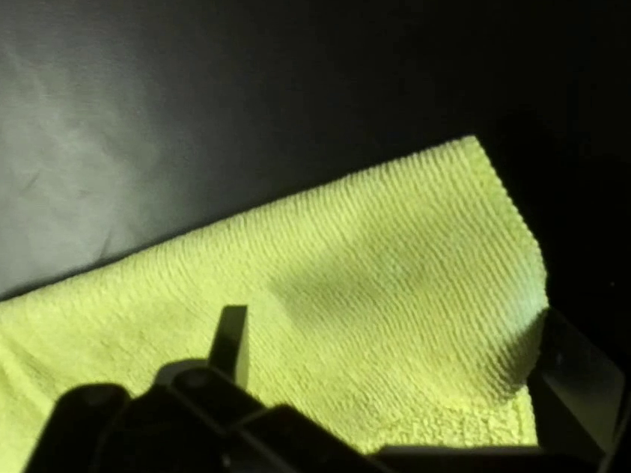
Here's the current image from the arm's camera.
Would the flat black counter at column 298, row 72 be more than 40 cm from the camera in this shot?
A: No
B: Yes
Answer: A
Estimate the camera's range to the lime-yellow rectangular fabric cloth at column 358, row 275.
A: 16.1 cm
B: 10.8 cm
Answer: A
If I'm looking through this camera, how far away is pixel column 537, row 300?
A: 6.8 cm
B: 15.0 cm
C: 1.4 cm
D: 3.1 cm
Answer: B
Given 30 cm, is pixel column 206, row 18 nearer the camera than that?
A: No
B: Yes
Answer: B
Could you tell me how far apart pixel column 578, row 408 and the lime-yellow rectangular fabric cloth at column 358, row 275 really are?
A: 3.4 cm
B: 1.7 cm
C: 13.0 cm
D: 6.6 cm
Answer: D
What's the straight distance from the flat black counter at column 298, row 72 over to pixel column 191, row 122?
A: 0.8 cm
B: 1.7 cm
C: 0.4 cm
D: 3.7 cm
Answer: D
closer one? pixel column 1, row 185 / pixel column 263, row 227
A: pixel column 263, row 227
B: pixel column 1, row 185
Answer: A
In this picture, how far from the camera is pixel column 373, row 1?
A: 14.7 cm
B: 28.6 cm
C: 55.7 cm
D: 108.3 cm
Answer: A
